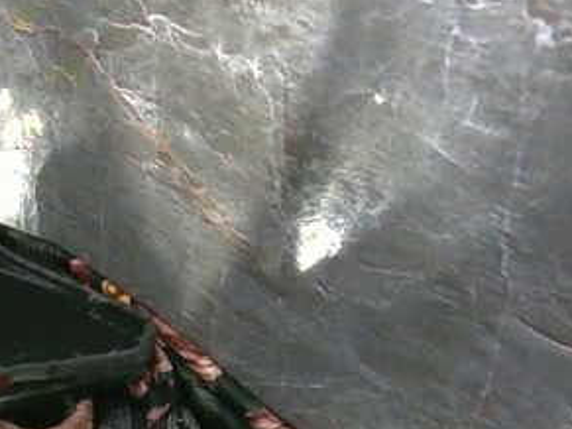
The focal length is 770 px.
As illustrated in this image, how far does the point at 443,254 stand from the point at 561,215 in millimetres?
15

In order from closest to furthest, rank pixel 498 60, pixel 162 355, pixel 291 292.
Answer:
pixel 498 60, pixel 291 292, pixel 162 355

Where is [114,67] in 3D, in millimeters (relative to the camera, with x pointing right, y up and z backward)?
(-26, 22, -118)

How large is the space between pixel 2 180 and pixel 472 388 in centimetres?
9.9

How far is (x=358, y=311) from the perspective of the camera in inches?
4.35

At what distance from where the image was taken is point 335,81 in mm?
97

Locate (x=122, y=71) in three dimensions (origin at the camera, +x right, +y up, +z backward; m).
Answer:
(-0.025, 0.022, -0.118)

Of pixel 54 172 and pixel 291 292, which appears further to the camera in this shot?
pixel 54 172

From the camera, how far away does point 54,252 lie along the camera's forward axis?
153 mm

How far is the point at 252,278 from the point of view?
12.1 cm

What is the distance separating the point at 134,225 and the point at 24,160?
0.03m

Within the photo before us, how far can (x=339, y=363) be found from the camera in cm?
11.8

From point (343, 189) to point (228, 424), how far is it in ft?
0.17

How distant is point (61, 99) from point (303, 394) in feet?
0.21

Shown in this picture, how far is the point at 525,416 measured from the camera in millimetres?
101

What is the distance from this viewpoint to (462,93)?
0.290 feet

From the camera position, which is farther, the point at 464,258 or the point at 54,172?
the point at 54,172

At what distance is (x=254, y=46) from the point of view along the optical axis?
0.333 ft

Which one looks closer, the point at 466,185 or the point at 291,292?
the point at 466,185

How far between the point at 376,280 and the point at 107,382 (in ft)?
0.16

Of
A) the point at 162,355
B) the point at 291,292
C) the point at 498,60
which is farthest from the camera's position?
the point at 162,355

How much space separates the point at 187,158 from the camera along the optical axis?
117 mm

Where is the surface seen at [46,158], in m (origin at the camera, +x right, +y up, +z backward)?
(-0.044, 0.010, -0.139)
